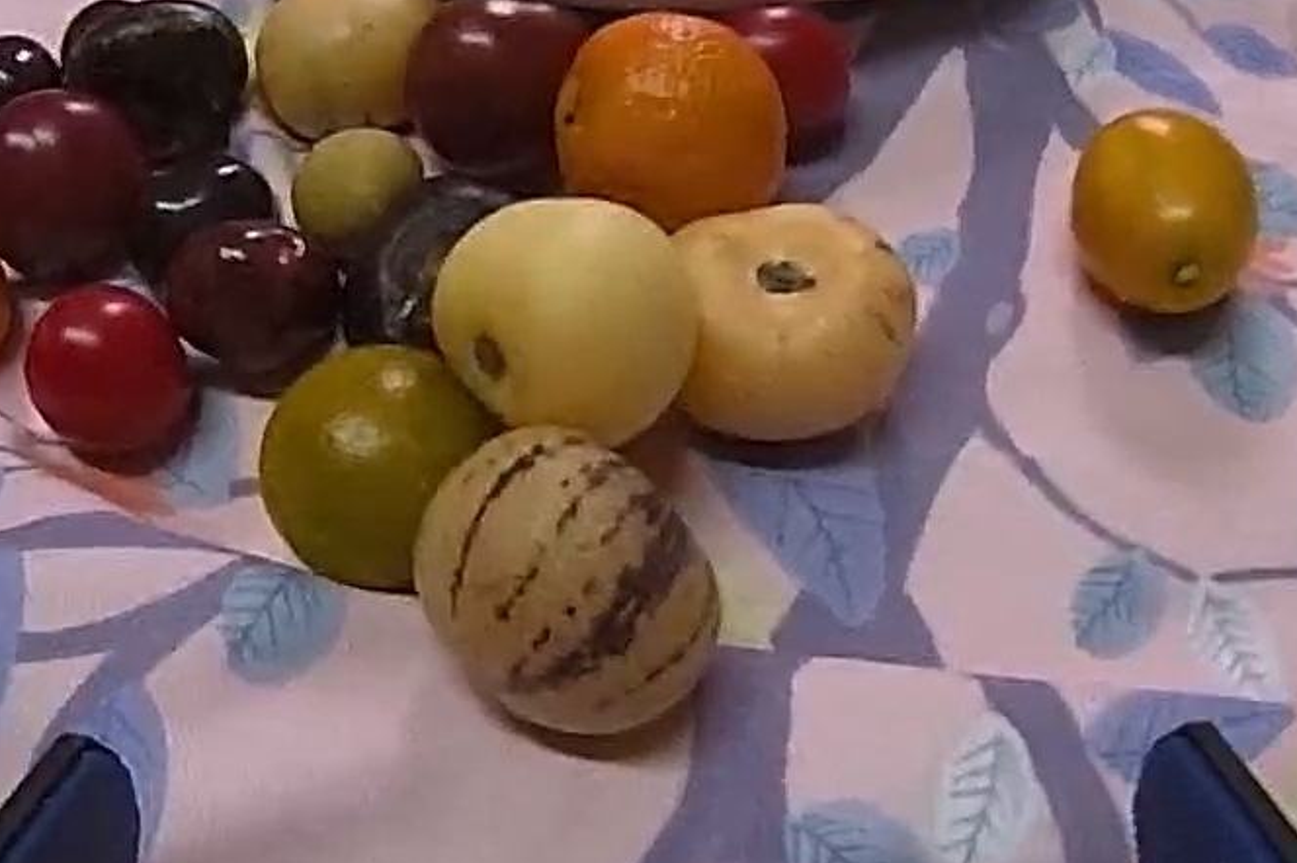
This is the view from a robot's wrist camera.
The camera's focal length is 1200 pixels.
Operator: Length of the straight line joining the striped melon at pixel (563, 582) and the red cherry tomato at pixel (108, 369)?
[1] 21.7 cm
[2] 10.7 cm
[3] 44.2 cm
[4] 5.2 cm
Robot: 2
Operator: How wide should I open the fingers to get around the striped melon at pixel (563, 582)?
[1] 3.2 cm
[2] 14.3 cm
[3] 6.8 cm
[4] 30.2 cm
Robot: 1
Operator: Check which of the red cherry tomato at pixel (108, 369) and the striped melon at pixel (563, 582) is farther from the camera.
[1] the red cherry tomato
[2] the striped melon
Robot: 1
